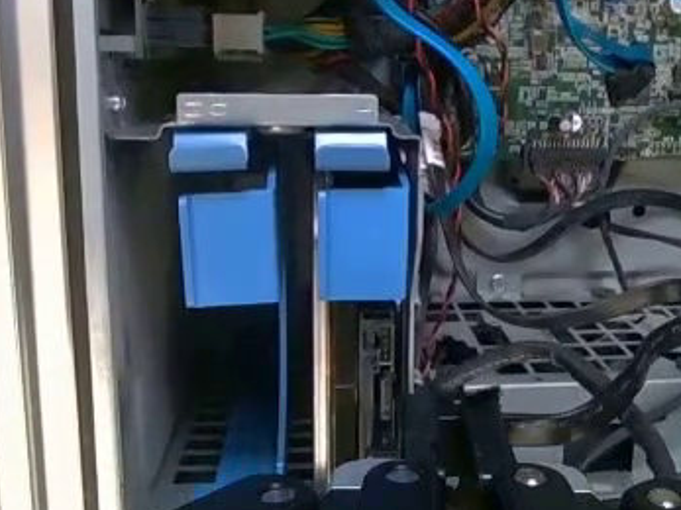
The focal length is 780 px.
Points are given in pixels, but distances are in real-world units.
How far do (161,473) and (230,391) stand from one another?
60 mm

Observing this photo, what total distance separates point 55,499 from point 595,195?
0.265 metres

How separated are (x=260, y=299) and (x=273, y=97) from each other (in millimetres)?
46

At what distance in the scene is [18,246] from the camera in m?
0.326

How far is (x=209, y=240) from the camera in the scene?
17.6 cm

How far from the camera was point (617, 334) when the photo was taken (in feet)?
0.966

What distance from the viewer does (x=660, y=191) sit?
0.325 m

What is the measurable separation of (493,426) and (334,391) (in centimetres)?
6.3

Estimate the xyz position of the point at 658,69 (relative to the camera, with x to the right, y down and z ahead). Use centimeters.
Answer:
(13.0, -7.5, 30.5)

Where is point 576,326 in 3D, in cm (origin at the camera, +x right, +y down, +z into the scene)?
(9.1, 2.7, 29.9)

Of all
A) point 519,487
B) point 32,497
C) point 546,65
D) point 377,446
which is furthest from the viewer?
point 32,497

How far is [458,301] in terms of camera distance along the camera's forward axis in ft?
1.071

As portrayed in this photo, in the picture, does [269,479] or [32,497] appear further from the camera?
[32,497]

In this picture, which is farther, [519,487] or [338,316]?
[338,316]

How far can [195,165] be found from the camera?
0.168 metres

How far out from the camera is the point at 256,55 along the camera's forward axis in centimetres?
22.7

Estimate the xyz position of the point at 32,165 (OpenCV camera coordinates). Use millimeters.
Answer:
(-124, -37, 319)

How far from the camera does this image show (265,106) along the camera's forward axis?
0.169 m

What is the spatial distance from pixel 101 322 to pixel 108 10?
0.221 feet

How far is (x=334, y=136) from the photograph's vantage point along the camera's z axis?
17.1 cm

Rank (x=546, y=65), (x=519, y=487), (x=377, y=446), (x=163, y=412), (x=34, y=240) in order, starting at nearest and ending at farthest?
(x=519, y=487) < (x=377, y=446) < (x=163, y=412) < (x=546, y=65) < (x=34, y=240)

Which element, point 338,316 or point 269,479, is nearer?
point 269,479

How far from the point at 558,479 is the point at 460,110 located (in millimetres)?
154
